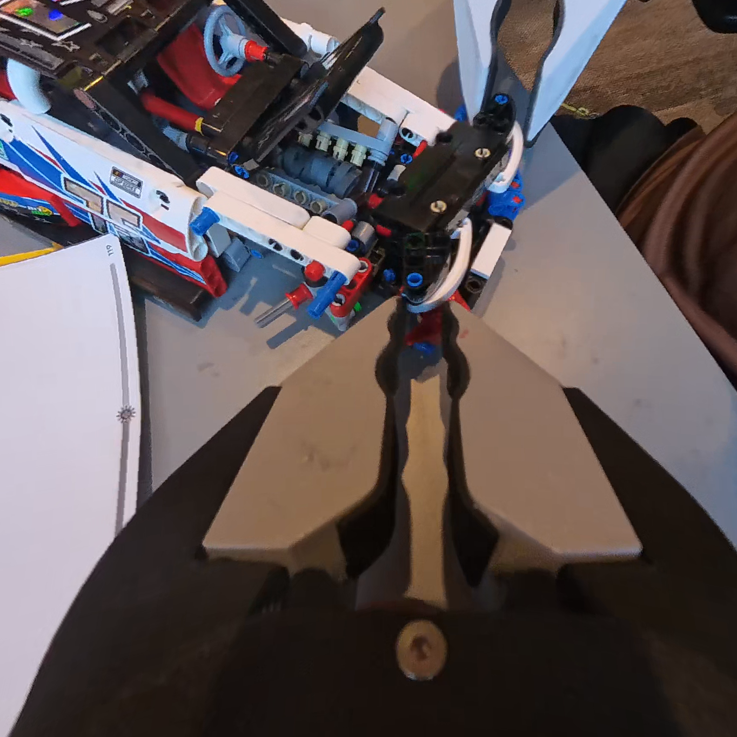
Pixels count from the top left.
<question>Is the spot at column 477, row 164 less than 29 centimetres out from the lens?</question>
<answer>yes</answer>
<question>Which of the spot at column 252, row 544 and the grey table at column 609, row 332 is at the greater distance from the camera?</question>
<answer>That's the grey table at column 609, row 332.</answer>
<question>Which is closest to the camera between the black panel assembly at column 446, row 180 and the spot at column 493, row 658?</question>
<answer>I'd say the spot at column 493, row 658.</answer>
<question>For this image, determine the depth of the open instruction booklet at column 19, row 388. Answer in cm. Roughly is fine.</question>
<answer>Roughly 18 centimetres.</answer>
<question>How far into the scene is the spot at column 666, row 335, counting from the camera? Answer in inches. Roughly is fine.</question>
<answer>Around 7 inches.</answer>
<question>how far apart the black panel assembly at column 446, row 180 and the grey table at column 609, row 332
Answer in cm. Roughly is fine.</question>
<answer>My estimate is 10 centimetres.</answer>
